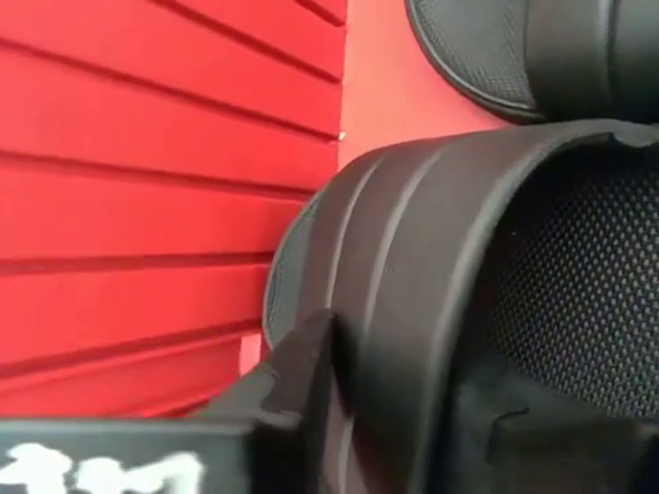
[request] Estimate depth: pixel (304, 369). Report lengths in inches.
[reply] Estimated at 2.8in.
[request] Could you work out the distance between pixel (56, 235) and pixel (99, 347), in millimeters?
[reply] Roughly 43mm in a straight line.
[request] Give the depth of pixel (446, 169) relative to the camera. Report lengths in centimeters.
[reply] I'd estimate 8.6cm.
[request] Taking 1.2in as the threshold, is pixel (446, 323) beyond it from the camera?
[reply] yes
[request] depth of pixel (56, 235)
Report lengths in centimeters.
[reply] Roughly 14.5cm from the viewpoint.
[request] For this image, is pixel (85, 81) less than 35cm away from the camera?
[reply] yes
